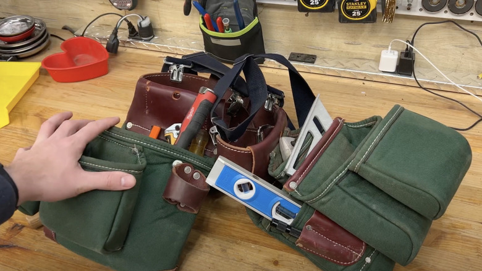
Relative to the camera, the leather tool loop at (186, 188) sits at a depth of 843 mm.
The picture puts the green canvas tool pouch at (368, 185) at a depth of 809 mm.
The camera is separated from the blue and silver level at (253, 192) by 833 mm.
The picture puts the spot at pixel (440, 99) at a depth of 1105 mm.
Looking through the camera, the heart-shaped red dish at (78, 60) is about 1265 mm away.
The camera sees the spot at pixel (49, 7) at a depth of 1410 mm.
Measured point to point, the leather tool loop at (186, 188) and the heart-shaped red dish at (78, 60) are 556 mm apart.
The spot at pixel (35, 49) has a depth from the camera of 1302 mm.
